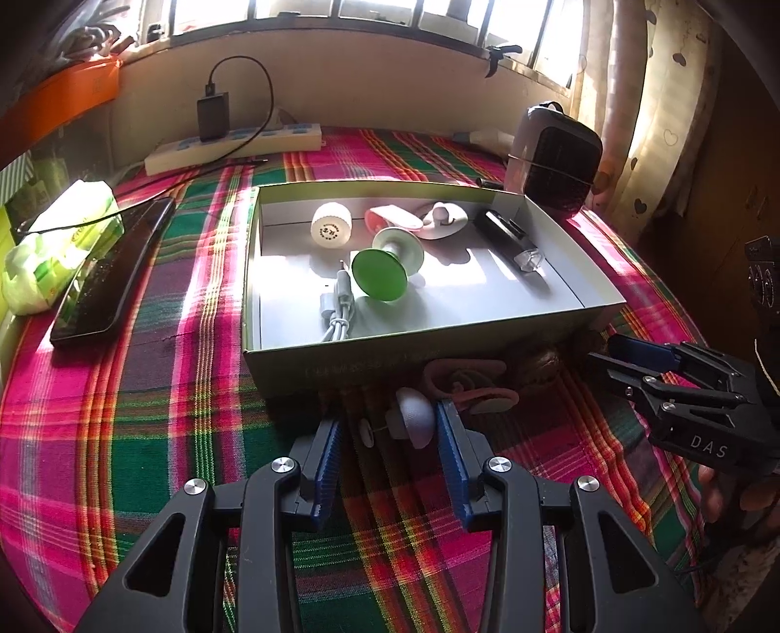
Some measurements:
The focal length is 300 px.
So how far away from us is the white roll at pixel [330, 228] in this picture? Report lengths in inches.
7.3

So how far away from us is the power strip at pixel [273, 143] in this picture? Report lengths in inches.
12.3

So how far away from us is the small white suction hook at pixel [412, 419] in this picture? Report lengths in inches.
4.2

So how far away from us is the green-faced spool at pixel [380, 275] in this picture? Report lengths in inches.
6.4

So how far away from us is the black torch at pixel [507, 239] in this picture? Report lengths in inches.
8.7

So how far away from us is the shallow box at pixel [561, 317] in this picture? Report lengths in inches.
5.8

